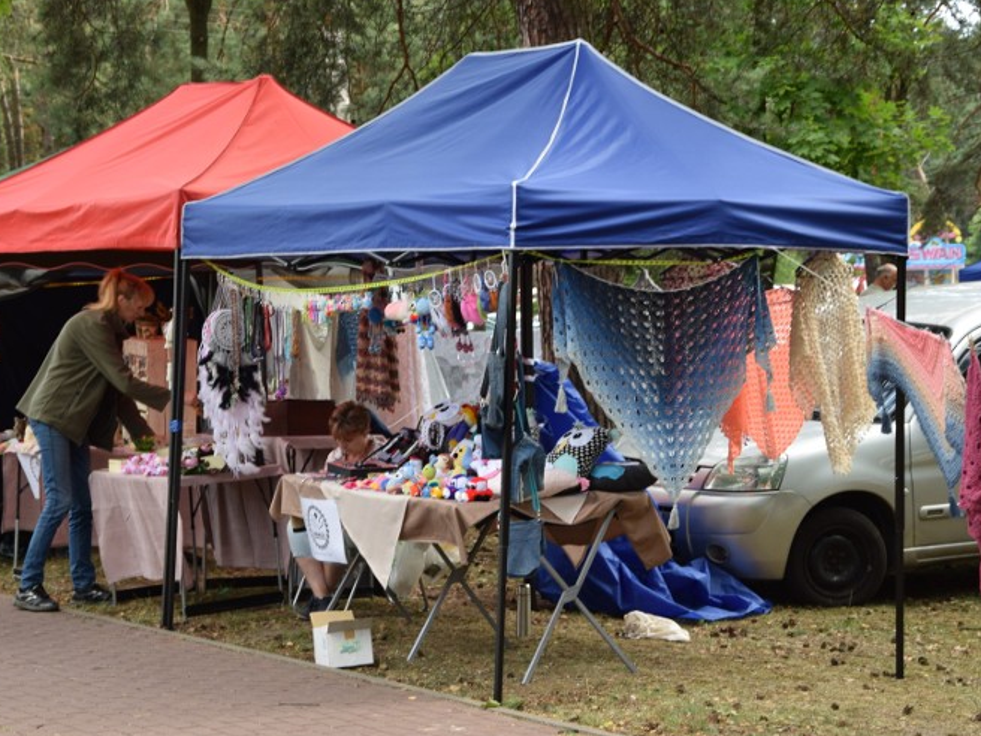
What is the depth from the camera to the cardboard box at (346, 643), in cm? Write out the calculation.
Opposite edges: (312, 639), (372, 639)
Real span across the view: about 30.5 cm
Span in pixels = 372 - 312 = 60 px
Focal length: about 1650 px
Distance from the camera = focal length * real span / span in pixels = 1650 * 30.5 / 60 = 838.8 cm
